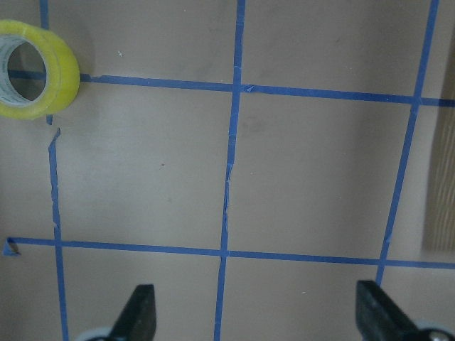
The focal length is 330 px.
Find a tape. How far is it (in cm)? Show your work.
Location: (59, 92)
Edge pixels: (40, 28), (40, 116)
Span in the image = 116 - 28 = 88 px
Actual span ≈ 10.0 cm
Depth = focal length · actual span / span in the image = 330 · 10.0 / 88 = 37.5 cm
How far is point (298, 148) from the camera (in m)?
0.454
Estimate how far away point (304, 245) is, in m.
0.493
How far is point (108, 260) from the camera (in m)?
0.498
